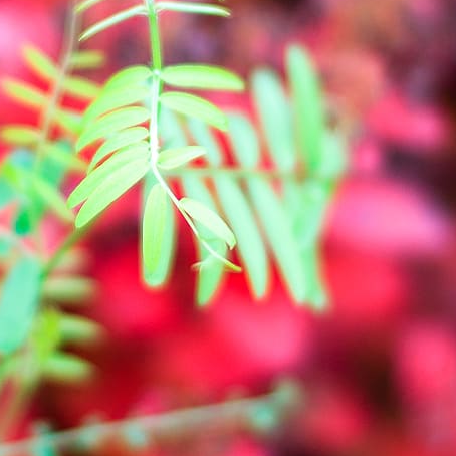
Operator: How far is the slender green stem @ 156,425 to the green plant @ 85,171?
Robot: 4.1 cm
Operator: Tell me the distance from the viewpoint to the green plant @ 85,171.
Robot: 21.9 cm
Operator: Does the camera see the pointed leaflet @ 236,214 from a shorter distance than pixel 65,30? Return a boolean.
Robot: true
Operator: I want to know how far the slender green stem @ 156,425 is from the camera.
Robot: 24.3 cm
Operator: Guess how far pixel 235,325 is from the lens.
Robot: 29.2 cm
